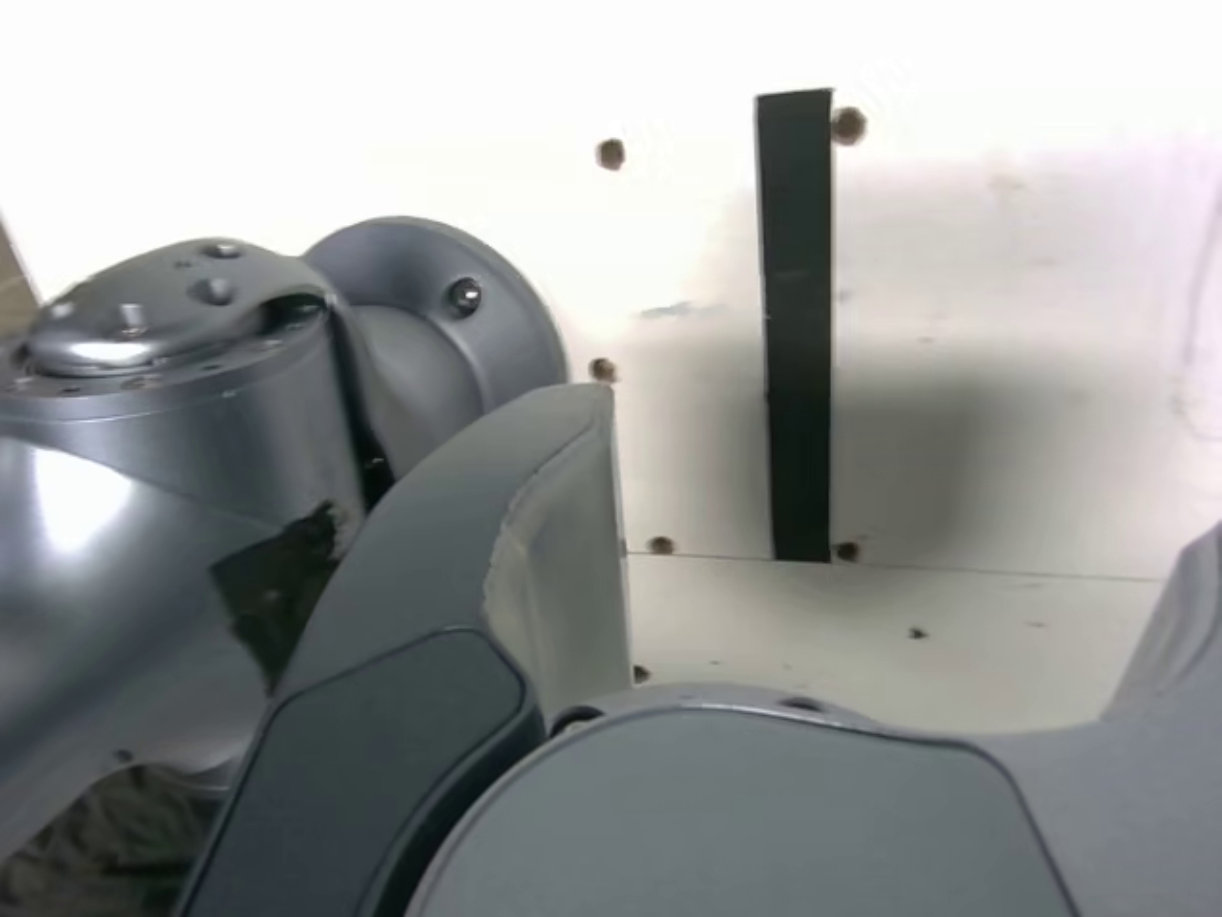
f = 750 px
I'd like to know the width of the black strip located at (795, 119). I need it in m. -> 0.019
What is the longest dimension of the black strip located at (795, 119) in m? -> 0.149
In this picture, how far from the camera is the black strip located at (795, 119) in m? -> 0.195
